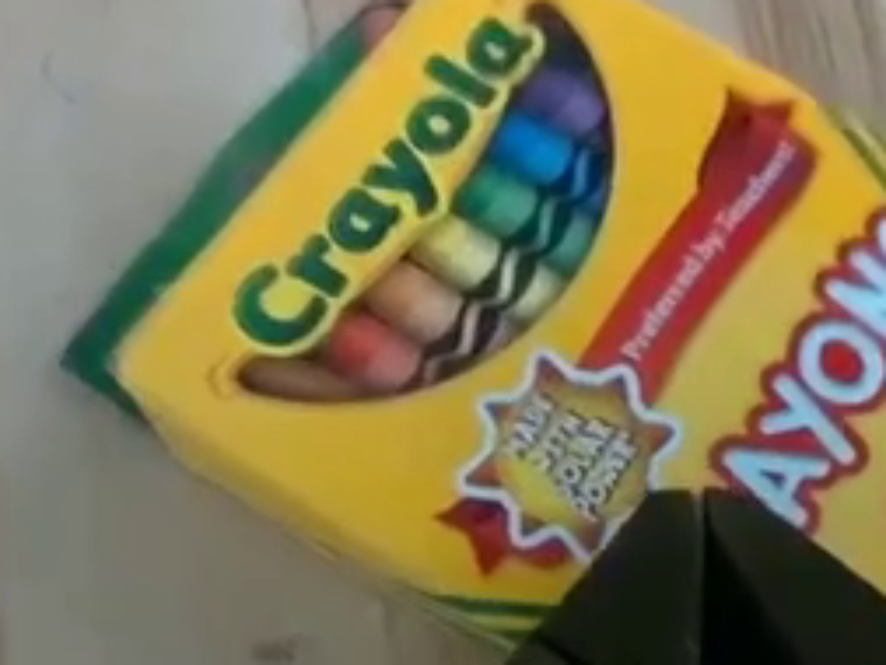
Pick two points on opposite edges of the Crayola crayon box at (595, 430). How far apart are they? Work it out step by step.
Physical span ≈ 7.1 cm
Edge pixels: (488, 629), (784, 81)
Span in pixels = √((784 - 488)² + (629 - 81)²) = 623 px
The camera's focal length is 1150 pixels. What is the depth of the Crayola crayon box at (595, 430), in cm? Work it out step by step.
Depth = focal length · physical span / span in pixels = 1150 · 7.1 / 623 = 13.1 cm
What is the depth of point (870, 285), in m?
0.126
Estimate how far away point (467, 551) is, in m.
0.114
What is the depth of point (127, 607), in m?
0.133
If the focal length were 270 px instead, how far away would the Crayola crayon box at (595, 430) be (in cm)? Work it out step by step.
Depth = focal length · physical span / span in pixels = 270 · 7.1 / 623 = 3.1 cm
